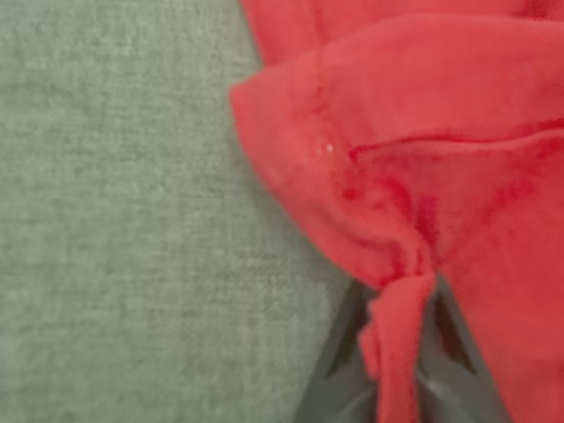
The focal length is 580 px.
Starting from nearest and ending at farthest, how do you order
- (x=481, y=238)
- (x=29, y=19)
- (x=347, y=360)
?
(x=347, y=360)
(x=481, y=238)
(x=29, y=19)

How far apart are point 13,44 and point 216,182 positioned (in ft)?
0.161

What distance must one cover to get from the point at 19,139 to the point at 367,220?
0.206 feet

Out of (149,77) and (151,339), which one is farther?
(149,77)

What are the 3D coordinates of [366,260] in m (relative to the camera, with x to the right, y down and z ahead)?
(0.014, 0.008, 0.095)

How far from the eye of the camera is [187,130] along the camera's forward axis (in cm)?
11.3

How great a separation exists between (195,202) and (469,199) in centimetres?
4.9

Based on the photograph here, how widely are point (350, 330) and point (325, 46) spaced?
5.4cm

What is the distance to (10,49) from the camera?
4.75 inches

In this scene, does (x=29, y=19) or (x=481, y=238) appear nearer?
(x=481, y=238)

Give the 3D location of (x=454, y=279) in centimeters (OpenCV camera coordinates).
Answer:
(3.0, 1.2, 9.7)

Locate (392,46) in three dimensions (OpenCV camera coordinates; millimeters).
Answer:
(21, -30, 107)

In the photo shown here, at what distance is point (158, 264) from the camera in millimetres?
99

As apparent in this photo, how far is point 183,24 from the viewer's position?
5.00 inches

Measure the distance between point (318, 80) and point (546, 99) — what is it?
0.046 metres

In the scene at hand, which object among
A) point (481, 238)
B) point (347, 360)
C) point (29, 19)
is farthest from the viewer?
point (29, 19)

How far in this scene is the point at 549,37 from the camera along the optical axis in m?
0.113

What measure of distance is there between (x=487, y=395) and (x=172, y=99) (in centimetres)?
7.9

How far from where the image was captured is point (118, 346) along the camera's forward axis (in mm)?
92

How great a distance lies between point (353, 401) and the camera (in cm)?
7.4

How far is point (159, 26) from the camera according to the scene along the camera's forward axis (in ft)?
0.414

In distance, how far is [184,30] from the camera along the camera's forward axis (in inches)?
4.96

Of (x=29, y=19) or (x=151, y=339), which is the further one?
(x=29, y=19)
